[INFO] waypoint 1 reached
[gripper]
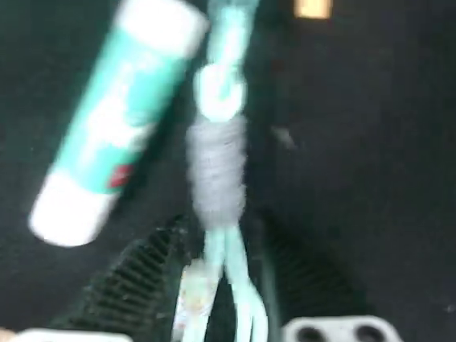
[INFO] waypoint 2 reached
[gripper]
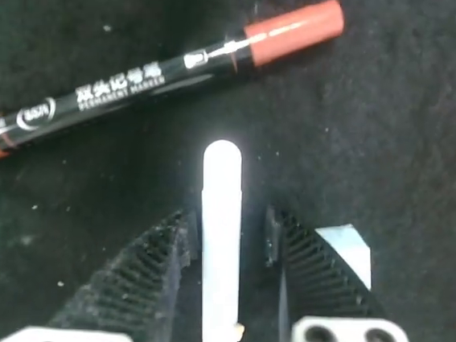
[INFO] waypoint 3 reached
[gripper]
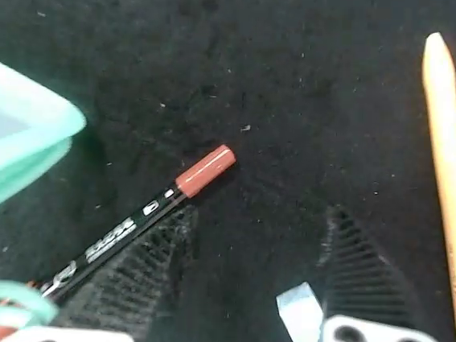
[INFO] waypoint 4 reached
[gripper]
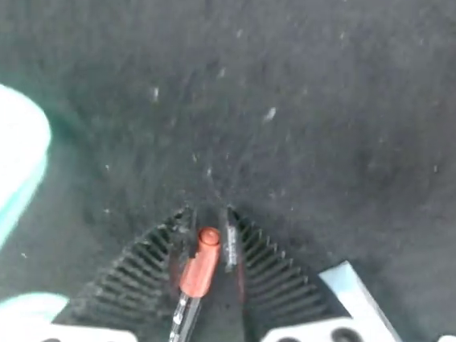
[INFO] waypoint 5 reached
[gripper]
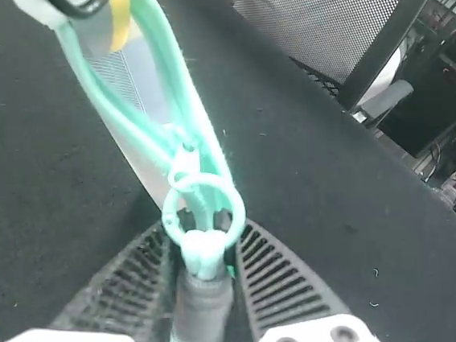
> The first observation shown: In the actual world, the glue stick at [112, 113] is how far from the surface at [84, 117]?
0.4 inches.
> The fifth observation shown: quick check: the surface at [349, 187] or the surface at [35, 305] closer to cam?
The surface at [35, 305].
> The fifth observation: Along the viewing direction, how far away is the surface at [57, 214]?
11.9 inches.
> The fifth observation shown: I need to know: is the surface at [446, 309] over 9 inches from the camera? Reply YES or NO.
YES.
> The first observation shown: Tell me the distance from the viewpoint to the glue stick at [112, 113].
4.2 inches.
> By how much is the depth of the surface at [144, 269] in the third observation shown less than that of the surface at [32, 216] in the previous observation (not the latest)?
1.8 inches.
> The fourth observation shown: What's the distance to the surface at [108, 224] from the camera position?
5.8 inches.
